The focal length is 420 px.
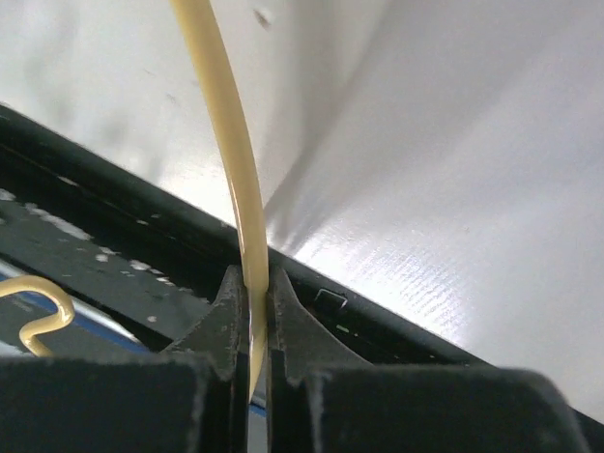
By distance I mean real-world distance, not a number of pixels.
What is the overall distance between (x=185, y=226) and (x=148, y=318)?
0.057 m

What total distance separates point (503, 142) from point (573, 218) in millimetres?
33

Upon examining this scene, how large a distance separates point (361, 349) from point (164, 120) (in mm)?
125

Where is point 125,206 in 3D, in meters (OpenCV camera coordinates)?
(-0.071, -0.008, 0.162)

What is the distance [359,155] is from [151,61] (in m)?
0.067

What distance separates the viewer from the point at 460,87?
0.361 feet

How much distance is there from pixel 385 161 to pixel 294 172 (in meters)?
0.028

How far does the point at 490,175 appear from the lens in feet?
0.404

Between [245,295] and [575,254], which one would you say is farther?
[575,254]

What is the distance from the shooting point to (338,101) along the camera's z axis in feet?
0.386

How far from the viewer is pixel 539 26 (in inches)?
3.91

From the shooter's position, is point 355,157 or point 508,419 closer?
point 508,419

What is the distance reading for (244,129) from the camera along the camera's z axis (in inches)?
4.00

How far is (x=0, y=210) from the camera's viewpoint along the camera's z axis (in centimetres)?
16.6

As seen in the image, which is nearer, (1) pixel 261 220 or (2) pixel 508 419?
(2) pixel 508 419

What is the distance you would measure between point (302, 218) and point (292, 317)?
0.178 feet

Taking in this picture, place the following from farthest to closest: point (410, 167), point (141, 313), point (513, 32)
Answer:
point (141, 313) > point (410, 167) > point (513, 32)

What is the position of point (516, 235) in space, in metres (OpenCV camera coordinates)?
(0.066, 0.003, 0.134)

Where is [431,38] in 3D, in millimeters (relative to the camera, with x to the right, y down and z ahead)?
(31, -46, 104)

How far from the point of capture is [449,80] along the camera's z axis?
10.9 centimetres

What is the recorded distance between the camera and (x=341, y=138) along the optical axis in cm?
12.4

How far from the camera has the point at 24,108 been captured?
13.6 centimetres

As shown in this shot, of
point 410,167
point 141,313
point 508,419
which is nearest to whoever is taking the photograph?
point 508,419
